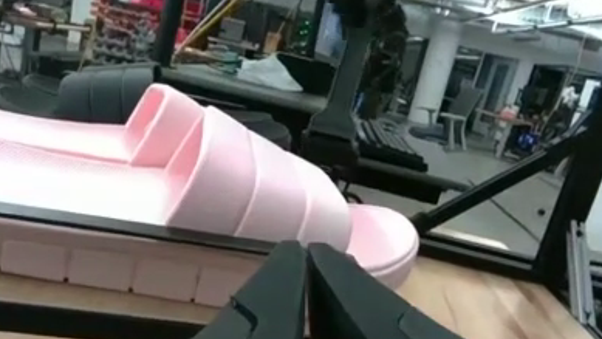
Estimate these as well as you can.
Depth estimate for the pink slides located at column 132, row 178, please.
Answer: 0.236m
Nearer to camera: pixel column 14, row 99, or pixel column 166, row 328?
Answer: Pixel column 166, row 328
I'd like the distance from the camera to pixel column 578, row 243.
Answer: 0.775m
